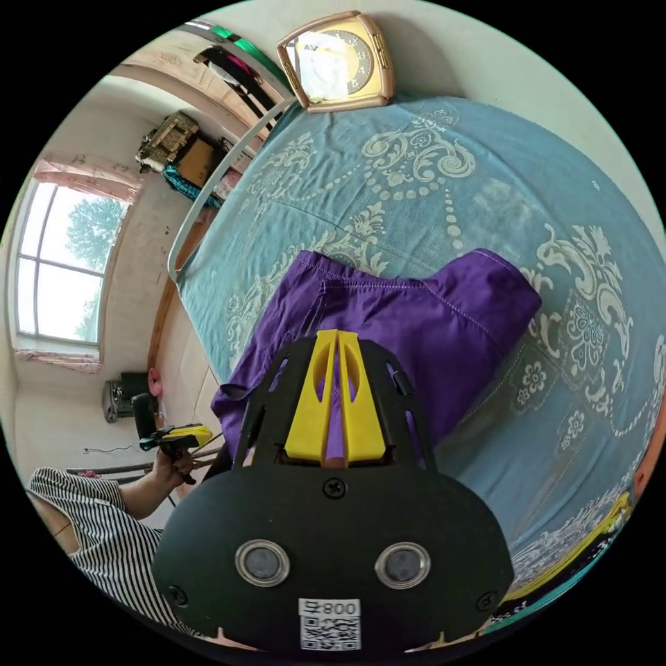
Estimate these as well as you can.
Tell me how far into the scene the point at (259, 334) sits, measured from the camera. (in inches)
14.9 inches
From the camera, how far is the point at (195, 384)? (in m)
1.842 metres
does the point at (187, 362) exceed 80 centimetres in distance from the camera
yes
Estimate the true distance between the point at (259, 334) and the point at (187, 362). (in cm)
232.4 centimetres
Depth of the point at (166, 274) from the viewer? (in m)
2.265 metres
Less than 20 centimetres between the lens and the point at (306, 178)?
no
